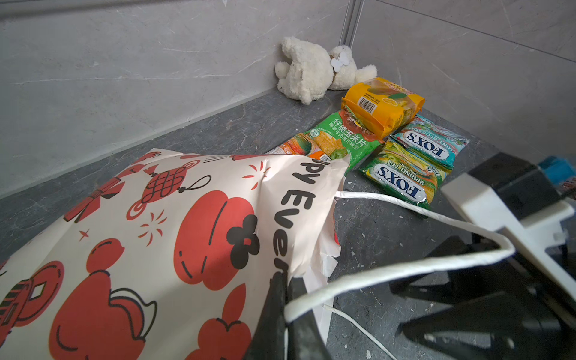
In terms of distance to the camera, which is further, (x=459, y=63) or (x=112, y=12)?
(x=459, y=63)

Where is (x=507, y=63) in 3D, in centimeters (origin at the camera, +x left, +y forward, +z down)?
(-51.8, 47.5, -23.5)

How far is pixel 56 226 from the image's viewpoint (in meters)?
0.168

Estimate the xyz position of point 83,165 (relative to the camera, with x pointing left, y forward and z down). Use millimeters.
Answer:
(384, 379, -9)

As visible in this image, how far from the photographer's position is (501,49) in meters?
0.473

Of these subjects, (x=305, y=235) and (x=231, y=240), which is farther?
(x=231, y=240)

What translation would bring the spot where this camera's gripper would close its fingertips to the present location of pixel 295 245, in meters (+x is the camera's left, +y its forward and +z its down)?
(-0.004, 0.003, -0.017)

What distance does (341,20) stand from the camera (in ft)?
2.174

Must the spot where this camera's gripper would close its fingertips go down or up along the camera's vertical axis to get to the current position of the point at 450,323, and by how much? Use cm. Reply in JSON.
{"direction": "down", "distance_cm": 5.5}

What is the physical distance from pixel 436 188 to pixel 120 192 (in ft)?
1.544

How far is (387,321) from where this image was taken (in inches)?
10.44

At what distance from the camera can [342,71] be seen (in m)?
0.551

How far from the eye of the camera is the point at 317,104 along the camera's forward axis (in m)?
0.561

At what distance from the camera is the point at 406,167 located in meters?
0.391

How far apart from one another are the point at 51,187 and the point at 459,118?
953 millimetres

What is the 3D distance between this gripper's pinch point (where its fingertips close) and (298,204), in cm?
4.0

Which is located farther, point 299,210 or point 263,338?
point 299,210

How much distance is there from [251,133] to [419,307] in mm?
415

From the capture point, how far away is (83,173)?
36.8 cm

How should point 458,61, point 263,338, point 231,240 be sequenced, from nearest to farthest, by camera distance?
1. point 263,338
2. point 231,240
3. point 458,61

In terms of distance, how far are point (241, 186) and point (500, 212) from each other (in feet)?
0.567

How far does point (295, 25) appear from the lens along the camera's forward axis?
0.556m

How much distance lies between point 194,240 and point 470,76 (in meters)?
0.729

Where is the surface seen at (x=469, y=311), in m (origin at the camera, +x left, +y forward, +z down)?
(-0.130, 0.145, 0.095)

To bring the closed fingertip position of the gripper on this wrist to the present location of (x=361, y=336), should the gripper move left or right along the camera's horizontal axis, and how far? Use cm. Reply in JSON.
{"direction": "right", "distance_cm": 9.4}

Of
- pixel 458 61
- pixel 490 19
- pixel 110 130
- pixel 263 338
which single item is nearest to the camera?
pixel 263 338

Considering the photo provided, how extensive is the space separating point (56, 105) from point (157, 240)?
1.233 ft
